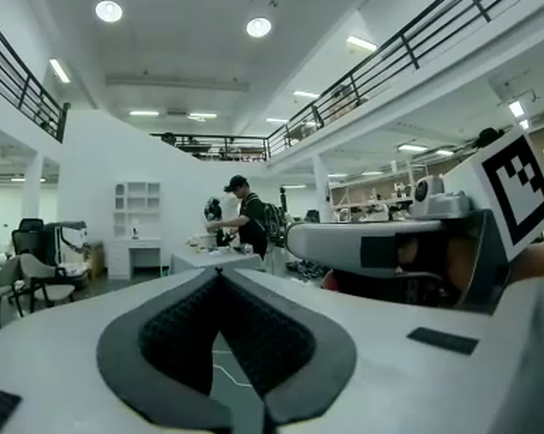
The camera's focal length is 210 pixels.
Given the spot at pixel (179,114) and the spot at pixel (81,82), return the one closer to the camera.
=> spot at pixel (81,82)
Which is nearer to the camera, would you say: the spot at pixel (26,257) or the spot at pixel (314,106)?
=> spot at pixel (26,257)
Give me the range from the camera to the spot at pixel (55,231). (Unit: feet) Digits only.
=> 8.3
